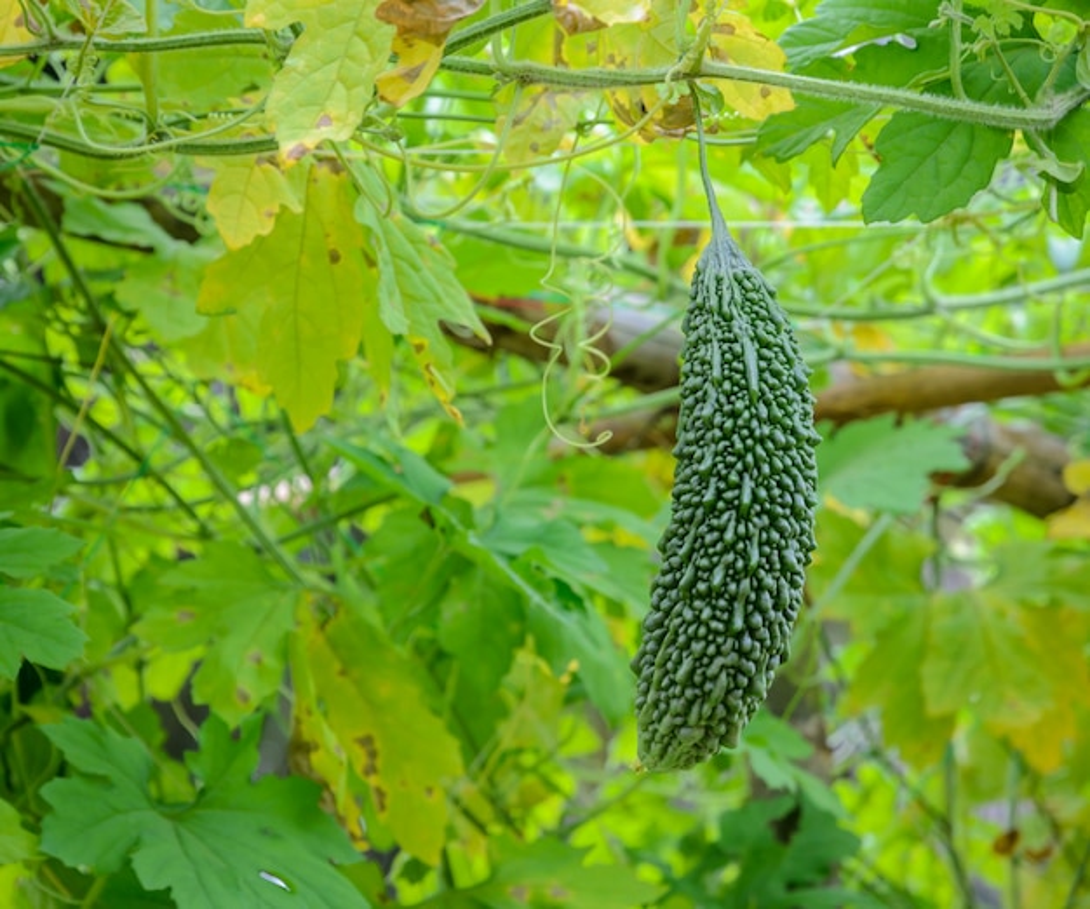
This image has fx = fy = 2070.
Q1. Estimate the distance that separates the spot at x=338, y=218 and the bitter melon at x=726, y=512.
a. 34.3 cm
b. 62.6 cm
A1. a.

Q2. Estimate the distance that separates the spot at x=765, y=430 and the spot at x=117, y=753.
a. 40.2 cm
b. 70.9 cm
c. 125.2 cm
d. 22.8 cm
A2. a.

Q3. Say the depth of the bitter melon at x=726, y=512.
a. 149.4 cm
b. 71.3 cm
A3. b.

